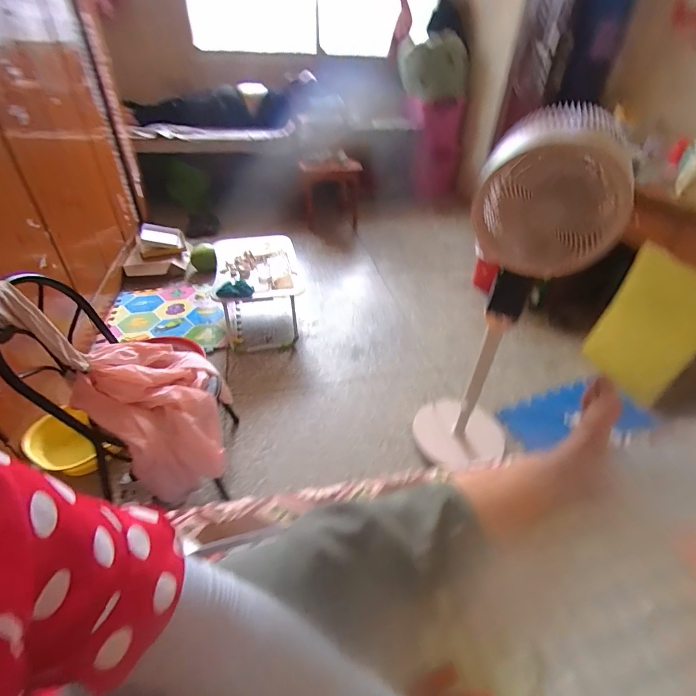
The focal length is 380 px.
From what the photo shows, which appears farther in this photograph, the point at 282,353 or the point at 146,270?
the point at 146,270

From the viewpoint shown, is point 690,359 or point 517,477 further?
point 690,359

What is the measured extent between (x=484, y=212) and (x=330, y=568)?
0.66 meters

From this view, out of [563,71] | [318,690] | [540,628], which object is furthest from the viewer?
[563,71]

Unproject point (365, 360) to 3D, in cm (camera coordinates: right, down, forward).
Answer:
(7.2, 5.1, 156.0)

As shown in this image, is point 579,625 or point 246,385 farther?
point 246,385

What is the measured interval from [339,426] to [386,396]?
215mm

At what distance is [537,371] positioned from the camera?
1.49m

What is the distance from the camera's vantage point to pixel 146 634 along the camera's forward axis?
22.9 cm

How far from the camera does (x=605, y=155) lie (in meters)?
0.60

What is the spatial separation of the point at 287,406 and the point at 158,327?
74.0 centimetres

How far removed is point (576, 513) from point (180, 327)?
1589 mm

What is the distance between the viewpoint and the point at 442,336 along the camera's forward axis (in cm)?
174.9

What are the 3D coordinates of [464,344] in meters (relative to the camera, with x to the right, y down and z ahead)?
(0.504, -0.015, 1.621)

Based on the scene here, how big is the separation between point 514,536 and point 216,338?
1.39m

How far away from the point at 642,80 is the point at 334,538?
7.089 feet

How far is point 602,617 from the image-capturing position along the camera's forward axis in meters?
0.48

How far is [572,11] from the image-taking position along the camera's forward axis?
1760 millimetres

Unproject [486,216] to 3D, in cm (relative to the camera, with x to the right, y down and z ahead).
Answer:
(27.1, -25.7, 73.5)

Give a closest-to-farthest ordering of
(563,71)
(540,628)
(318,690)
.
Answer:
1. (318,690)
2. (540,628)
3. (563,71)

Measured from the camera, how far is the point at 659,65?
59.90 inches

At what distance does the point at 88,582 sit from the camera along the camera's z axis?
0.20m

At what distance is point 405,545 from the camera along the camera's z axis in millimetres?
445
